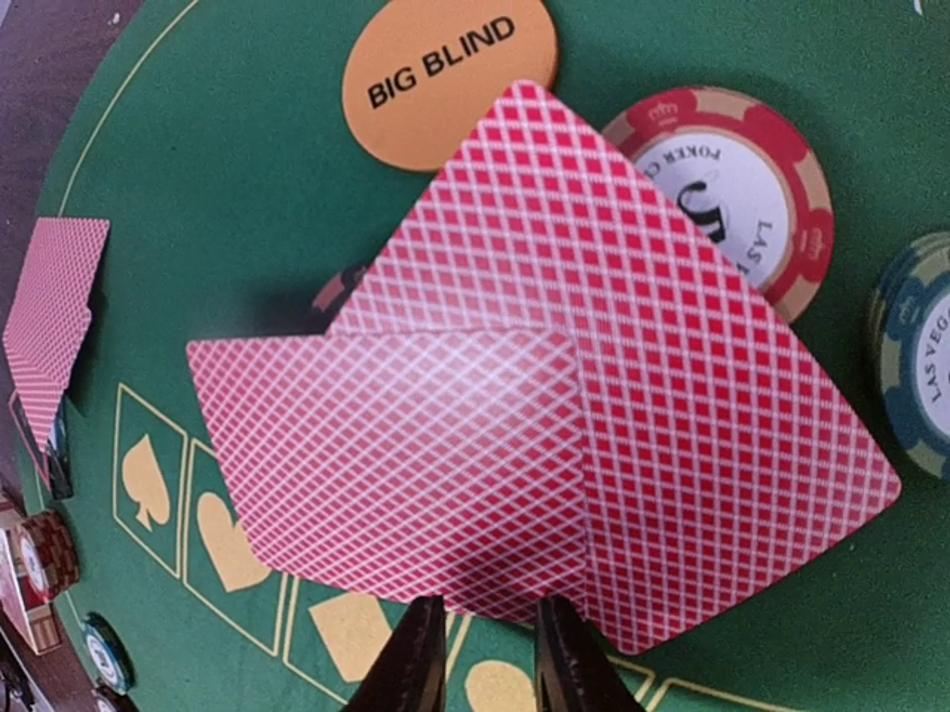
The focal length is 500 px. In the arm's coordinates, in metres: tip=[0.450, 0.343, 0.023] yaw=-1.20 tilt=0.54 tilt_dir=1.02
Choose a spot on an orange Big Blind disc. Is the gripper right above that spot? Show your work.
Orange Big Blind disc: pixel (446, 74)
Going straight down, the gripper lands at: (490, 621)
Error right in the picture ≈ -0.006 m
Error up in the picture ≈ 0.111 m
Picture right, in the arm's axes = (cos(yaw), sin(yaw)) = (cos(-1.20), sin(-1.20)) = (0.362, -0.932)
Picture up, in the arm's axes = (-sin(yaw), cos(yaw)) = (0.932, 0.362)
Move = error right × picture right + error up × picture up = -0.006 × (0.362, -0.932) + 0.111 × (0.932, 0.362) = (0.101, 0.046) m
Target = tip + move = (0.450, 0.343) + (0.101, 0.046) = (0.551, 0.389) m
Length of the move = √(0.101² + 0.046²) = 0.111 m
Lined up (within 0.02 m)? 0.111 ≥ 0.02, so no
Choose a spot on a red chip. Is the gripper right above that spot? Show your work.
Red chip: pixel (728, 186)
Going straight down, the gripper lands at: (490, 621)
Error right in the picture ≈ 0.043 m
Error up in the picture ≈ 0.078 m
Picture right, in the arm's axes = (cos(yaw), sin(yaw)) = (cos(-1.20), sin(-1.20)) = (0.362, -0.932)
Picture up, in the arm's axes = (-sin(yaw), cos(yaw)) = (0.932, 0.362)
Move = error right × picture right + error up × picture up = 0.043 × (0.362, -0.932) + 0.078 × (0.932, 0.362) = (0.088, -0.012) m
Target = tip + move = (0.450, 0.343) + (0.088, -0.012) = (0.538, 0.331) m
Length of the move = √(0.088² + (-0.012)²) = 0.089 m
Lined up (within 0.02 m)? 0.089 ≥ 0.02, so no
